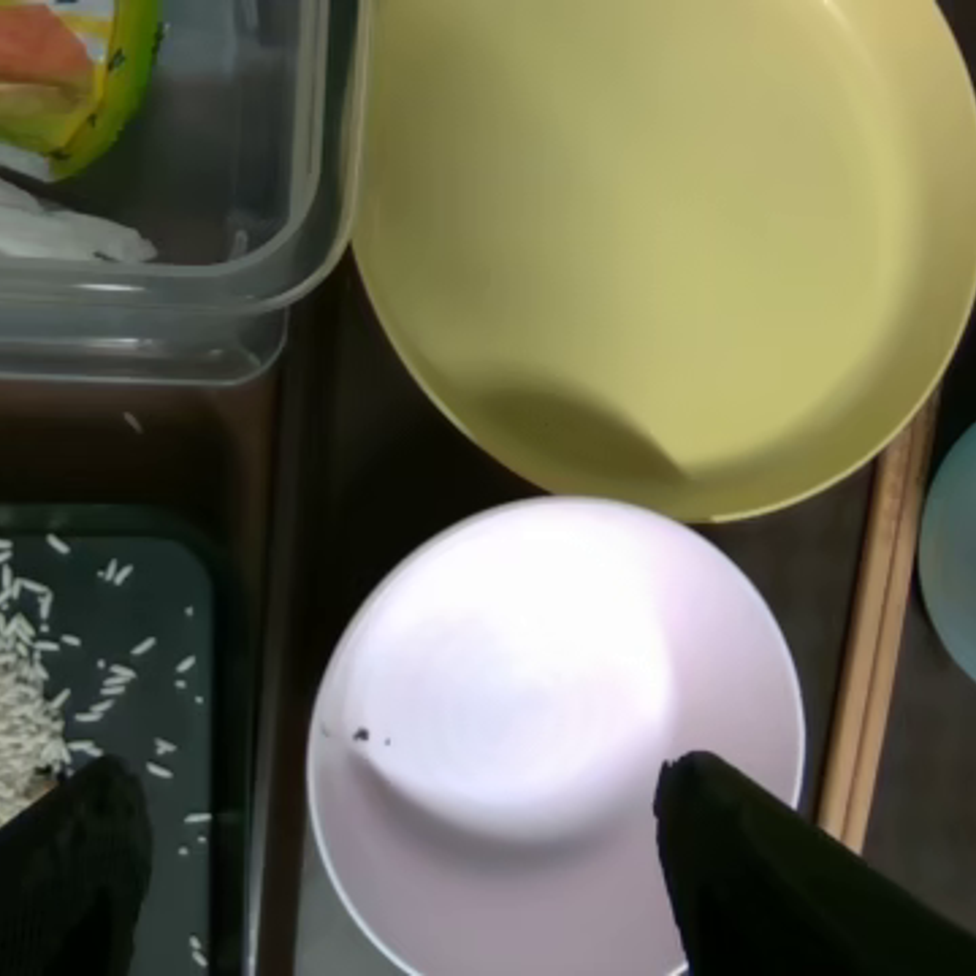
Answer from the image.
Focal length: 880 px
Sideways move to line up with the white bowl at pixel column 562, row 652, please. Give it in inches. Roughly 1.8 in to the right.
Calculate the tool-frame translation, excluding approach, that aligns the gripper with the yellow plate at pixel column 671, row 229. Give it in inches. The gripper should go 3.1 in to the right and 1.1 in up.
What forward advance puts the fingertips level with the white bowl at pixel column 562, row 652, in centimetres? About 12.8 cm, forward only.
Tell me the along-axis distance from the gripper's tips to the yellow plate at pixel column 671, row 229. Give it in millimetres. Something like 190 mm.
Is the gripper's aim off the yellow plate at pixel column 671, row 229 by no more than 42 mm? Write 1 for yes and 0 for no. 0
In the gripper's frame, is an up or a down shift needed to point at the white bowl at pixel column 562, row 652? In the gripper frame, the vertical direction toward the white bowl at pixel column 562, row 652 is down.
